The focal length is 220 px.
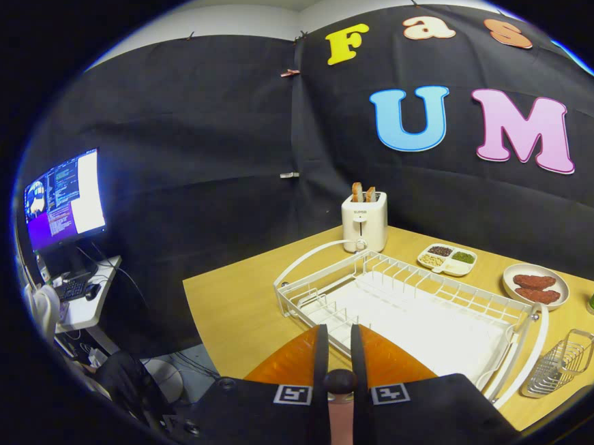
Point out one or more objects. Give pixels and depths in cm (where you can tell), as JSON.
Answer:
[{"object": "orange plate", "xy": [281, 369], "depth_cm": 8.1}, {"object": "white toaster", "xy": [364, 221], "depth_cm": 57.4}, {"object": "lit monitor", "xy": [63, 200]}, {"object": "small wire basket", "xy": [560, 362]}, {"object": "divided snack dish", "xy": [447, 259], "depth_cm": 49.5}, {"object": "white wire dish rack", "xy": [419, 302]}]

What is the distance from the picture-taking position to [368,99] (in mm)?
750

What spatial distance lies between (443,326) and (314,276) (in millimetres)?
271

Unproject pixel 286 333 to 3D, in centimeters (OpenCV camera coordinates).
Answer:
(-2.9, 23.0, 36.2)

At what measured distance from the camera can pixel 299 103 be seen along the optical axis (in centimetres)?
97.6

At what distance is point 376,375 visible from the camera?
0.226 ft

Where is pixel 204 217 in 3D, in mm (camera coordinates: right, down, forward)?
(-406, -32, 923)

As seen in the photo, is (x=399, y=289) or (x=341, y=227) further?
(x=341, y=227)

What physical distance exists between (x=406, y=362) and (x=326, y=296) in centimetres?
38.7

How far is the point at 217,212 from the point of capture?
0.95m

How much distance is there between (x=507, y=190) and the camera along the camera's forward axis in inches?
17.68

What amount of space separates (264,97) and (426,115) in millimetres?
732

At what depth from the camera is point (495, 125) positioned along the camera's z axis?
1.358 ft

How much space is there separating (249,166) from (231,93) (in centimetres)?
43.3

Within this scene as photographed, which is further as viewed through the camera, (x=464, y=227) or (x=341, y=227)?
(x=341, y=227)

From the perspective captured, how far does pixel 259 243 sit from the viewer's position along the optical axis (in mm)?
1071

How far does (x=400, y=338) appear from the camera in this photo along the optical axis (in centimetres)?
28.9

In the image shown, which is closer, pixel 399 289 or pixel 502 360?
pixel 502 360
